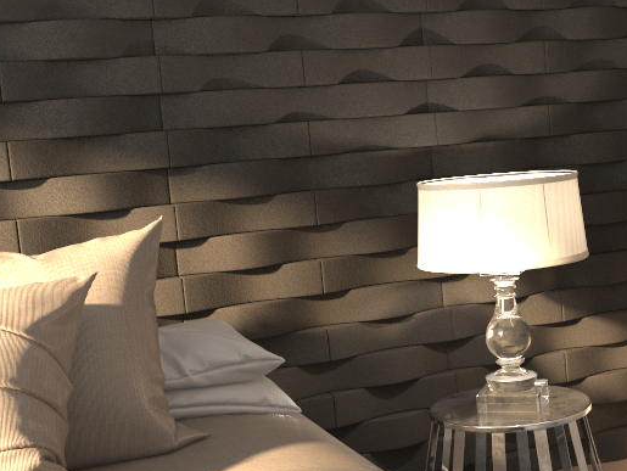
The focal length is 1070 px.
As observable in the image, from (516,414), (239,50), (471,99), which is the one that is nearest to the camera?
(516,414)

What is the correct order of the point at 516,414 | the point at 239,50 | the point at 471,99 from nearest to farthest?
the point at 516,414, the point at 239,50, the point at 471,99

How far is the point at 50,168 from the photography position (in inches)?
113

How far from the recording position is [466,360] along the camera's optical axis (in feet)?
10.9

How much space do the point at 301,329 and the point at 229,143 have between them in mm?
571

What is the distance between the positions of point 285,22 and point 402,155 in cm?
51

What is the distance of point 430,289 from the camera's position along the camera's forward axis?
3.26m

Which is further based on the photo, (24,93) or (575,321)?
(575,321)

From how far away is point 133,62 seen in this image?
2.91 meters

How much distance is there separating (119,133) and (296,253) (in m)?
0.59

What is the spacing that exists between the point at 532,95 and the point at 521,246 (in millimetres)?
862

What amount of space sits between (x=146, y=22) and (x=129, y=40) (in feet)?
0.24

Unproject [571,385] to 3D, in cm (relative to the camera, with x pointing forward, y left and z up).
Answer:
(345, -85, -49)

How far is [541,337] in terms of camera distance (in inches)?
133

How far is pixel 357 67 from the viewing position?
10.3 feet

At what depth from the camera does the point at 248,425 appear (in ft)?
8.02

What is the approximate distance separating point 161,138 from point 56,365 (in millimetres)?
1046

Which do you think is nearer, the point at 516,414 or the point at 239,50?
the point at 516,414

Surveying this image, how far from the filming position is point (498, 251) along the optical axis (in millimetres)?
2646

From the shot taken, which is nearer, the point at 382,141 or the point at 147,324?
the point at 147,324

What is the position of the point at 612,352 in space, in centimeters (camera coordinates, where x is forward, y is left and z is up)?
(349, -100, -39)

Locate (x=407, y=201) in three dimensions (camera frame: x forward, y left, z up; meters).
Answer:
(3.20, -0.28, 0.10)

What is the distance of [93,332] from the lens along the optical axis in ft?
7.32
